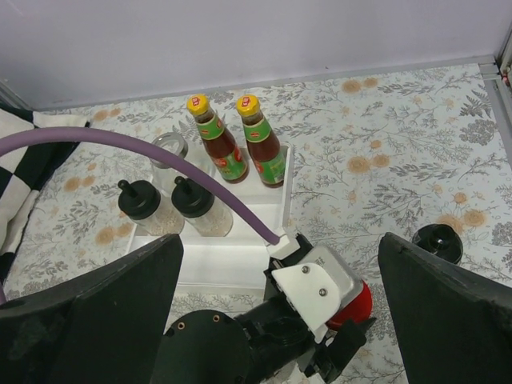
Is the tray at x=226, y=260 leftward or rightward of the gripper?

Left, that's it.

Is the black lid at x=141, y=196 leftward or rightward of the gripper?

Left, that's it.

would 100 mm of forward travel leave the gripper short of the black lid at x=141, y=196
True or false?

true

